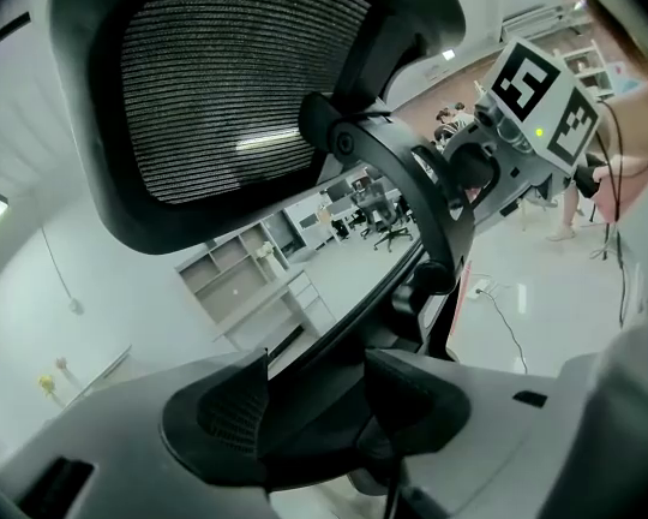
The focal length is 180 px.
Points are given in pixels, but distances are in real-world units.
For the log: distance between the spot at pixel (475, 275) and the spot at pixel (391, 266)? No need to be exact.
104 centimetres
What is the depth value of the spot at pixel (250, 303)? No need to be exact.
145 centimetres
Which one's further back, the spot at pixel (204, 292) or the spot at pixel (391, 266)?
The spot at pixel (391, 266)
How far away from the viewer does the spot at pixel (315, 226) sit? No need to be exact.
491 centimetres
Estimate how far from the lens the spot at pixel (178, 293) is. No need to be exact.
126 centimetres
